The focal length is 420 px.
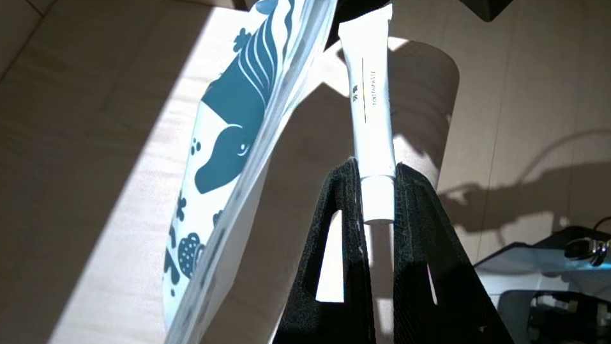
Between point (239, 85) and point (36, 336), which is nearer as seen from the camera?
point (239, 85)

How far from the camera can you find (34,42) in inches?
15.04

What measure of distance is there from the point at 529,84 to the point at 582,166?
0.899ft

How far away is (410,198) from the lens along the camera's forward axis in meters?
0.106

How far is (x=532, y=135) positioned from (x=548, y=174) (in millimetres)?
119

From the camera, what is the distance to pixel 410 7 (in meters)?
1.298

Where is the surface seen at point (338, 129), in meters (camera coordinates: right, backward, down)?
(0.024, -0.306, -0.031)

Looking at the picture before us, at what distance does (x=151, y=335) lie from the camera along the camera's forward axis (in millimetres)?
265

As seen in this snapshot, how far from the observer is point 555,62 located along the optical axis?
1164 millimetres

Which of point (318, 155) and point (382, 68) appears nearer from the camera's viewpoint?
point (382, 68)

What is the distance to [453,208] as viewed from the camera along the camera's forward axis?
1.035 metres

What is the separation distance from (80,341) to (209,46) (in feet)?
0.776

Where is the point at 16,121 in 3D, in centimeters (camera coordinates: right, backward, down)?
(-23.0, -35.0, -3.9)

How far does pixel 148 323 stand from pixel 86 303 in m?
0.046

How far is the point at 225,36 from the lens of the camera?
0.357 m

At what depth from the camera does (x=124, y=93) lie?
347 mm

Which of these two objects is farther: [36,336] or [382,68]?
[36,336]

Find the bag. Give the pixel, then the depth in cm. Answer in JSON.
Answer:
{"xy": [237, 115], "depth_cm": 18.3}
